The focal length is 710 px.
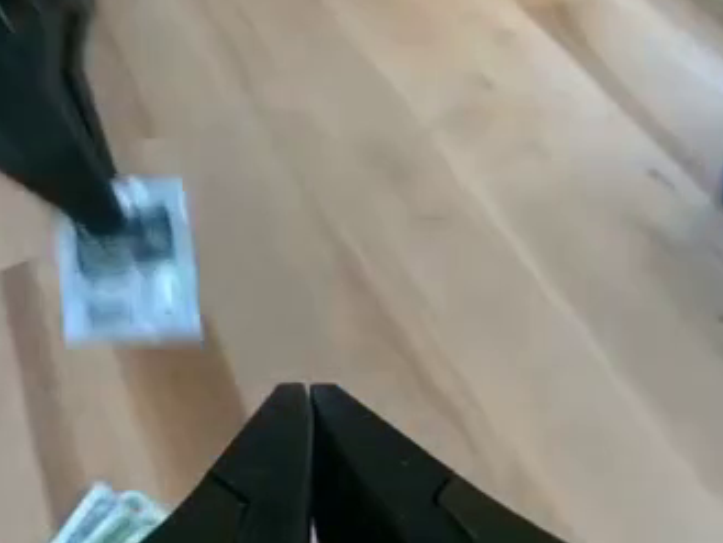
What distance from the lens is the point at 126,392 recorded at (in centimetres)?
29.0

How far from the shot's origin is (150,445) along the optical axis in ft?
0.91

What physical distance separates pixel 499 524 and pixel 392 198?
0.28 metres

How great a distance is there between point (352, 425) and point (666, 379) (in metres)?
0.23

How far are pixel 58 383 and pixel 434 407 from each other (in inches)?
6.23

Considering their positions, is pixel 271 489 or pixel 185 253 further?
pixel 185 253

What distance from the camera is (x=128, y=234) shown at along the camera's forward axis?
0.24 metres

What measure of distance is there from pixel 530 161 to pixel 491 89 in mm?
51

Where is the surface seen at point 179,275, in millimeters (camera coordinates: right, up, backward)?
(-63, -2, -241)

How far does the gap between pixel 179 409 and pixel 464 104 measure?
0.681ft

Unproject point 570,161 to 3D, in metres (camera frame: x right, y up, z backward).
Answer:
(0.094, 0.050, -0.351)

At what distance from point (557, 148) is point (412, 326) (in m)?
0.12

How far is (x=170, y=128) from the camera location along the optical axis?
374 mm

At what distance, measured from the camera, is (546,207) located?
33.7cm

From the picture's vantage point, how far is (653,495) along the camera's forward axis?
10.48 inches

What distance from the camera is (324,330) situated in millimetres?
304

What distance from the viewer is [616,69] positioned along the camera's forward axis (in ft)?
1.25

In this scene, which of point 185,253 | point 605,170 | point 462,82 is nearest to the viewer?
point 185,253

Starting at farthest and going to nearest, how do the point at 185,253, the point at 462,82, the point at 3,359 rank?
the point at 462,82 > the point at 3,359 > the point at 185,253

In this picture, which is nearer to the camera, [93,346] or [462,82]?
[93,346]

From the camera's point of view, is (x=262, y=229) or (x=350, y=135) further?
(x=350, y=135)

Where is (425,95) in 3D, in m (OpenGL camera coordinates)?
(0.031, 0.090, -0.379)

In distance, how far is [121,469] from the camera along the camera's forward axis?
0.891 ft
